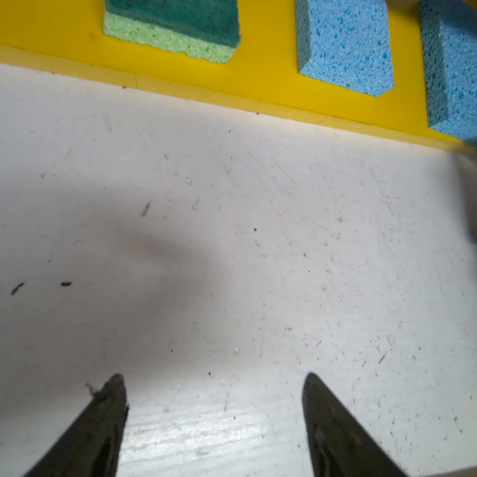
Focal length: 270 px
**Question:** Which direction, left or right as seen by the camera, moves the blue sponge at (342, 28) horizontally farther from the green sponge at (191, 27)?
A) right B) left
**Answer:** A

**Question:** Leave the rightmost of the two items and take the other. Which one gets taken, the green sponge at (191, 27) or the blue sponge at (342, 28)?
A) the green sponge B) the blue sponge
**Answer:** A

